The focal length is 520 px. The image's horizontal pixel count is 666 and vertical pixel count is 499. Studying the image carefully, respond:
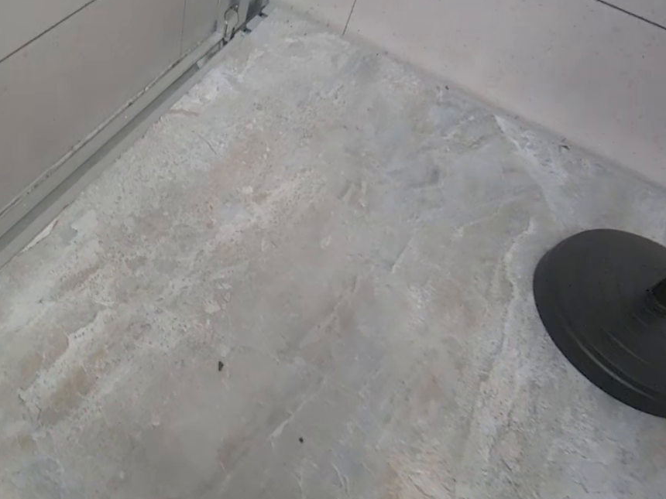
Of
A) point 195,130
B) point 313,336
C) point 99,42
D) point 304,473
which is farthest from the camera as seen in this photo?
point 195,130

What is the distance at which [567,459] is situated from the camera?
11.51 inches

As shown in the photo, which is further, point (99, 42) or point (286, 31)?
point (286, 31)

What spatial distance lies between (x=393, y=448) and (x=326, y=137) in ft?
0.694

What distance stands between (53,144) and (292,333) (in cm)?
18.4

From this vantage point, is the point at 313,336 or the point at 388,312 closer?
the point at 313,336

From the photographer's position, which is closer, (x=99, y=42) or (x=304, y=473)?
(x=304, y=473)

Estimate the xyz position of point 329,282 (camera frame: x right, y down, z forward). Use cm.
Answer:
(-0.5, 1.9, 31.1)

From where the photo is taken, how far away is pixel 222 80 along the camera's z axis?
1.293ft

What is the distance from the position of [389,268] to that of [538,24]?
0.236 metres

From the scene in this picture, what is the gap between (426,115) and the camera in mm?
438

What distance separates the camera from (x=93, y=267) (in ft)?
0.864

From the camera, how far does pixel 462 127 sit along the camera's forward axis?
17.40 inches

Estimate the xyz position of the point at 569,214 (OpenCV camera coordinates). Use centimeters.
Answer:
(15.0, -1.7, 41.5)

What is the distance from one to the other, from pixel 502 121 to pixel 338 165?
5.93 inches

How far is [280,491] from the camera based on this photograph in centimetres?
22.7

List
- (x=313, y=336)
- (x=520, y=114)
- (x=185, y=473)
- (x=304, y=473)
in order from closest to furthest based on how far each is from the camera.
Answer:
(x=185, y=473) < (x=304, y=473) < (x=313, y=336) < (x=520, y=114)

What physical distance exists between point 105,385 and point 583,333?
26.3 cm

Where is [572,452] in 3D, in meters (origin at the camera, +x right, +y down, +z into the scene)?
(0.117, 0.099, 0.297)

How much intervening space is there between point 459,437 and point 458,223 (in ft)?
0.468

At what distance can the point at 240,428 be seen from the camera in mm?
237

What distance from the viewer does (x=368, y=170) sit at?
1.249ft

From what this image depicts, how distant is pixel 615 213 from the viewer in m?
0.431
